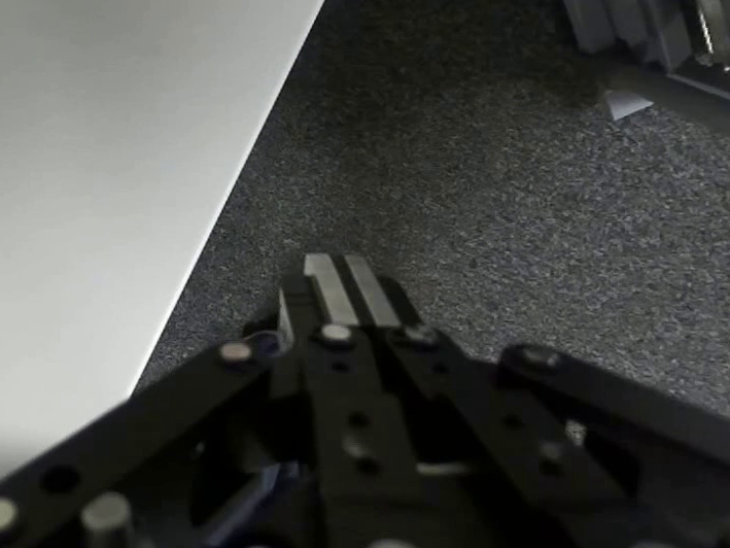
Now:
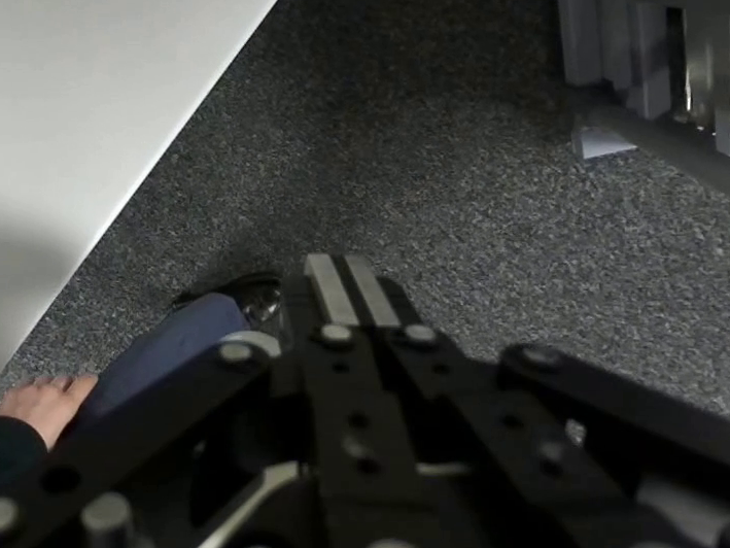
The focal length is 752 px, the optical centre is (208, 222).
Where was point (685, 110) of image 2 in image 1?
[707, 52]
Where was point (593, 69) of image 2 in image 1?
[604, 32]
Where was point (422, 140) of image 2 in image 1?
[448, 132]
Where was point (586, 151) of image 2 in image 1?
[615, 112]
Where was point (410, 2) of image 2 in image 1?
[408, 4]
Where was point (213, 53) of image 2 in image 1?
[211, 188]
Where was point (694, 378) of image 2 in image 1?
out of view
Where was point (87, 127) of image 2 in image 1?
[115, 269]
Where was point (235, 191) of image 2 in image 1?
[276, 217]
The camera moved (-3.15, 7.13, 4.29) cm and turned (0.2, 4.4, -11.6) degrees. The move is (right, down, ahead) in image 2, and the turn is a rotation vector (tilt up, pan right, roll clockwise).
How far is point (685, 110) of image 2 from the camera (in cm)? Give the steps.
In image 1: (707, 52)
Lens distortion: small
Without the rotation = (707, 52) rotated by (-0.2, -4.4, 11.6) degrees = (650, 156)
Shift in y = 156 - 110 = 46 px
Pixels from centre = 156 - 222 = -66 px
Depth = (focal length × move down - pixels from centre × move ahead) / shift = (752 × 7.13 - (-66) × 4.29) / 46 = (5361.76 - (-283.14)) / 46 = 5644.9 / 46 = 122.7 cm
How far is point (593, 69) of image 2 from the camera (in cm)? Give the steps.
In image 1: (604, 32)
Lens distortion: small
Without the rotation = (604, 32) rotated by (-0.2, -4.4, 11.6) degrees = (561, 116)
Shift in y = 116 - 69 = 47 px
Pixels from centre = 116 - 222 = -106 px
Depth = (focal length × move down - pixels from centre × move ahead) / shift = (752 × 7.13 - (-106) × 4.29) / 47 = (5361.76 - (-454.74)) / 47 = 5816.5 / 47 = 123.8 cm
